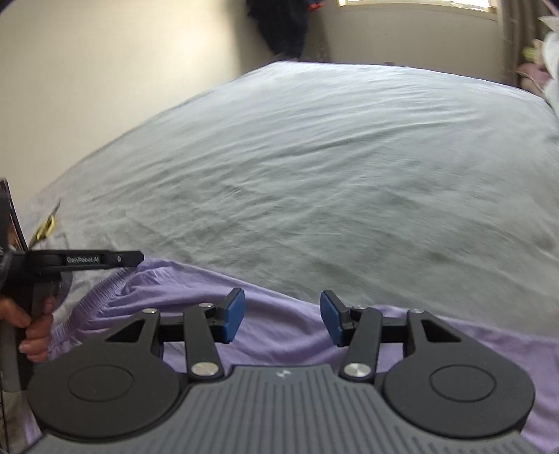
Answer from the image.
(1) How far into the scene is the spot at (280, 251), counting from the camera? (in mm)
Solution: 251 mm
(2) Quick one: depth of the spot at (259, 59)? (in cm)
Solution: 197.8 cm
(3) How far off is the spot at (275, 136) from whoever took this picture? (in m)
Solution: 0.472 m
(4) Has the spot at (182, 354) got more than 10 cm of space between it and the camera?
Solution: yes
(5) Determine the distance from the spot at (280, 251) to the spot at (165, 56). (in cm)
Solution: 189.5 cm
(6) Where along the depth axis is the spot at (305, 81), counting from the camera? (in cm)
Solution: 86.4 cm
